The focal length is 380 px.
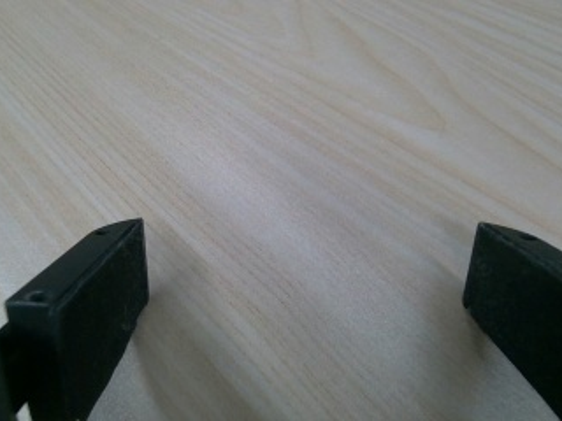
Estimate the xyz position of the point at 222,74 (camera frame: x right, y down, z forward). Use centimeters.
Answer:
(-2.2, -5.0, 13.9)

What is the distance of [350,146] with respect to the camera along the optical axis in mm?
125

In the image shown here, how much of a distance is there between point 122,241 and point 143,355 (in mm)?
35

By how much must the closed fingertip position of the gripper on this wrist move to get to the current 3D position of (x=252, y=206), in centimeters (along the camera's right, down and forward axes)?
(-1.4, -0.8, 0.1)

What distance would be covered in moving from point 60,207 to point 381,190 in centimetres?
9.7

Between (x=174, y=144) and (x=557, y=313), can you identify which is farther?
(x=174, y=144)

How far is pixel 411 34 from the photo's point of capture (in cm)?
15.3

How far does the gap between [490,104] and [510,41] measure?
37 millimetres

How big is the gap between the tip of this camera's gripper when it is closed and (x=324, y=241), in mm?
8

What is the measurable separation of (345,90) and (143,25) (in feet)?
0.28

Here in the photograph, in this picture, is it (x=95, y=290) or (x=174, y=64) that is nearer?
(x=95, y=290)

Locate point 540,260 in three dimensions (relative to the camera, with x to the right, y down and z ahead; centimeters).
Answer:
(4.5, 0.9, 6.7)

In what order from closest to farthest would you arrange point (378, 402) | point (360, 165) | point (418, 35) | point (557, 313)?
point (557, 313)
point (378, 402)
point (360, 165)
point (418, 35)

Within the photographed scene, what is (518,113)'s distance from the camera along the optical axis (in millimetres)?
134

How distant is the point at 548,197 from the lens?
118 mm

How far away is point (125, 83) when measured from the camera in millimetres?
136

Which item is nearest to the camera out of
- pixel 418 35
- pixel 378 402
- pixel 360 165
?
pixel 378 402

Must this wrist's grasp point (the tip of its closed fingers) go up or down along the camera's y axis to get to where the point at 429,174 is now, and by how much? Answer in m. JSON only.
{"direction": "up", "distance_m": 0.018}

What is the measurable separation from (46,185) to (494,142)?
0.472ft

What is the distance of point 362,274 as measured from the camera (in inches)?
4.12

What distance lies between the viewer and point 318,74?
141 mm

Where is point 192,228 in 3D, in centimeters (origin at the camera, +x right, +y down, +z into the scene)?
(-2.6, 0.5, 10.9)

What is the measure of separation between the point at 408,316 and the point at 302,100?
0.08 m

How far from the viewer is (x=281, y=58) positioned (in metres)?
0.14

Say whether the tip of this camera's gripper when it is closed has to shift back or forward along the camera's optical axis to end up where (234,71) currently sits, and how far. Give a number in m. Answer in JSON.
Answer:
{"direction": "forward", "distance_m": 0.028}

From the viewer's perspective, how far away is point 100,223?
0.11m

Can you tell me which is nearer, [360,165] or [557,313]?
[557,313]
